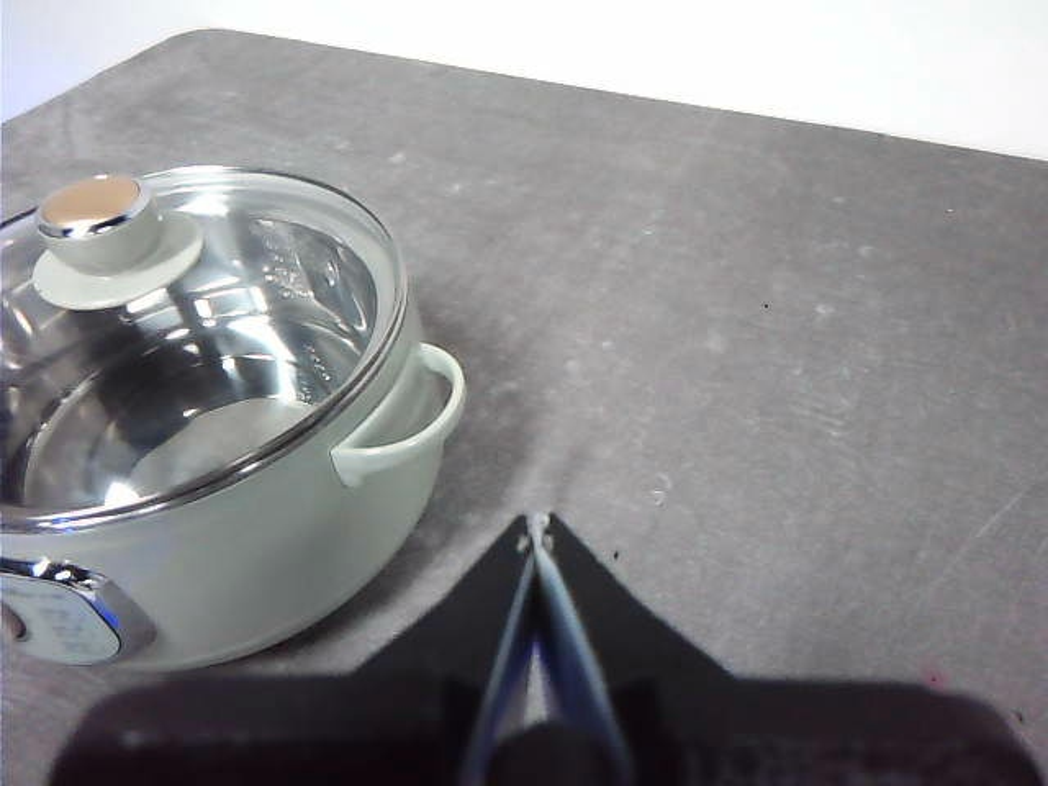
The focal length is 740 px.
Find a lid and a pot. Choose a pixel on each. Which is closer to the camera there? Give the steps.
Lid: at (179, 361), depth ≈ 44.4 cm
Pot: at (246, 526), depth ≈ 29.1 cm
Comparison: 29.1 < 44.4
Closer to the camera: pot
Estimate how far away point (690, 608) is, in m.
0.37
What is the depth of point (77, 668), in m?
0.36
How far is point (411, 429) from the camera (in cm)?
33.4
